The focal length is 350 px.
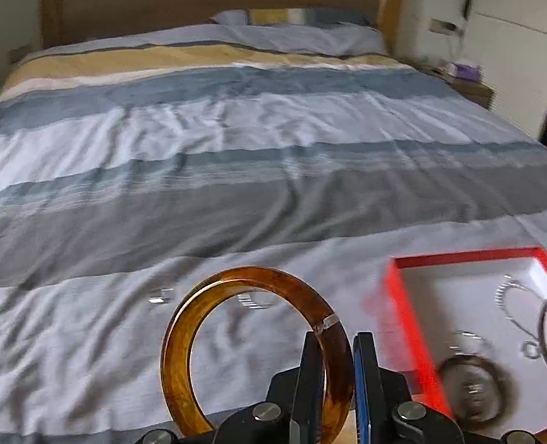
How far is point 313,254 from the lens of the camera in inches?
15.53

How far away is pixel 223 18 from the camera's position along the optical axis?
145.1 centimetres

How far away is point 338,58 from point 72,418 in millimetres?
1458

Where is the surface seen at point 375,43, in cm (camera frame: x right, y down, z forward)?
(42.3, -81.8, 141.2)

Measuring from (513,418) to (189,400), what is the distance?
0.925ft

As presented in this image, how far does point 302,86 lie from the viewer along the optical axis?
3.149 ft

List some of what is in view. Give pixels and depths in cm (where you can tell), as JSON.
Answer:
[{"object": "striped bedspread", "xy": [216, 159], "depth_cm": 58.0}, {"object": "amber bangle", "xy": [251, 275]}, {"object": "nightstand", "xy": [466, 87], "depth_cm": 156.9}, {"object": "dark bangle", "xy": [474, 386]}, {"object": "pillow", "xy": [284, 15], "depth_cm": 147.2}]

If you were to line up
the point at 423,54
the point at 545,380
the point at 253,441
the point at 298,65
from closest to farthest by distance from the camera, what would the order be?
1. the point at 253,441
2. the point at 545,380
3. the point at 298,65
4. the point at 423,54

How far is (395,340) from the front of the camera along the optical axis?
300 millimetres

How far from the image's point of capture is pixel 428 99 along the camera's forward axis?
3.021 feet

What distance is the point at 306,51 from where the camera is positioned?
4.432 ft

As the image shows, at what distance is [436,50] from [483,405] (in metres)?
2.097

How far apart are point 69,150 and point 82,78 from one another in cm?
62.8

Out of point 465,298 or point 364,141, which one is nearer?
point 465,298

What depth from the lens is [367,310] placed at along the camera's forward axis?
1.085 feet

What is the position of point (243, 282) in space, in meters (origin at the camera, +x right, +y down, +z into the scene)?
(-0.011, 0.021, 0.126)

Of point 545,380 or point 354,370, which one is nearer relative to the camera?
point 354,370

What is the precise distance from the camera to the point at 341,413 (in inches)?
3.93
